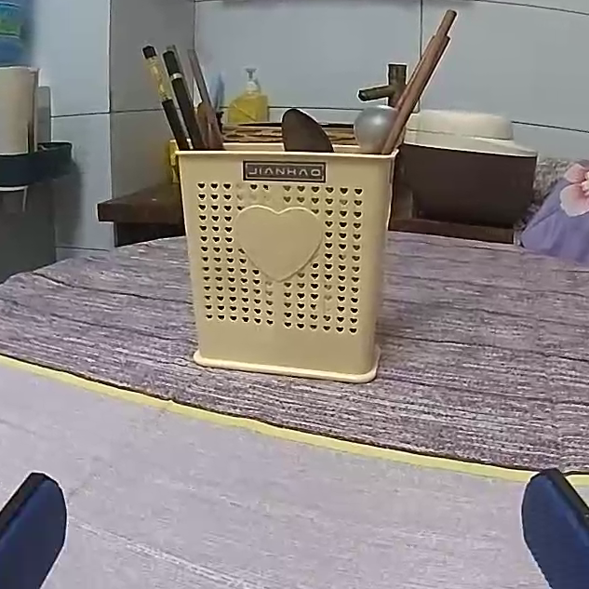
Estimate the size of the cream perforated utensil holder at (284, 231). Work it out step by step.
True size ≈ 13.2 cm
Edge pixels: (188, 254), (383, 268)
Apparent size = √((383 - 188)² + (268 - 254)²) = 196 px
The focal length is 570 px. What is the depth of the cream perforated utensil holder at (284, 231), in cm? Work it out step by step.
Depth = focal length · true size / apparent size = 570 · 13.2 / 196 = 38.4 cm
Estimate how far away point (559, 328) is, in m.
0.483
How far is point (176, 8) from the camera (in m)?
1.268
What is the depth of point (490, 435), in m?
0.326
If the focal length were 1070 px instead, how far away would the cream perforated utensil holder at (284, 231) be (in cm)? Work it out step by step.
Depth = focal length · true size / apparent size = 1070 · 13.2 / 196 = 72.1 cm
